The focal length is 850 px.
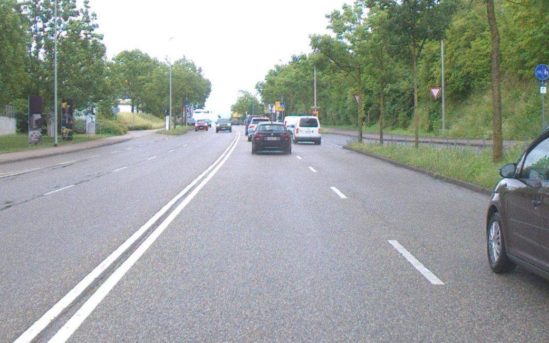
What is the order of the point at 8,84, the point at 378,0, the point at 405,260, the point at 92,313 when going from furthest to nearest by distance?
the point at 8,84 > the point at 378,0 > the point at 405,260 > the point at 92,313

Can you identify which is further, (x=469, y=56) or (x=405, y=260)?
(x=469, y=56)

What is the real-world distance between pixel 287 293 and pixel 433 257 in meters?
2.76

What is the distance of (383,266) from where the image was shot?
9.12 meters

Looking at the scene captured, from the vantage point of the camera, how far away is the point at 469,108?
5598cm

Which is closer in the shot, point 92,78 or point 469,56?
point 469,56

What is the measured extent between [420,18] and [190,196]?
763 inches

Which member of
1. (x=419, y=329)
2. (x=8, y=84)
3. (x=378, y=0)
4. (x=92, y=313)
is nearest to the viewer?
(x=419, y=329)

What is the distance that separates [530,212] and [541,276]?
59 cm

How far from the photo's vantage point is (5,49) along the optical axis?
1805 inches

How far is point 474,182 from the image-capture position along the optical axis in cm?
2004

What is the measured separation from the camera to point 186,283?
8.10m

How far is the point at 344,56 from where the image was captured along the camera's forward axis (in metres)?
49.1

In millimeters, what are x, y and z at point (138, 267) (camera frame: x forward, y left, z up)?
(8911, 1410, -943)

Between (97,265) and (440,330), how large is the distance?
4.15 m

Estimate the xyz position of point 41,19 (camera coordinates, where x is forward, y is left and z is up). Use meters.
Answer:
(57.58, 15.84, 9.85)

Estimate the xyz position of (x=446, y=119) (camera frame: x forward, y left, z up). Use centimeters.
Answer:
(5839, -1186, 340)

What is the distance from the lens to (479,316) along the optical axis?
6.90 metres

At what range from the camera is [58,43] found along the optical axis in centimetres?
5751

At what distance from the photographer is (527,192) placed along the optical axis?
26.2ft

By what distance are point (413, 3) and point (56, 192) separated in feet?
54.5

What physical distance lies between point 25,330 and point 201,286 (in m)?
1.94
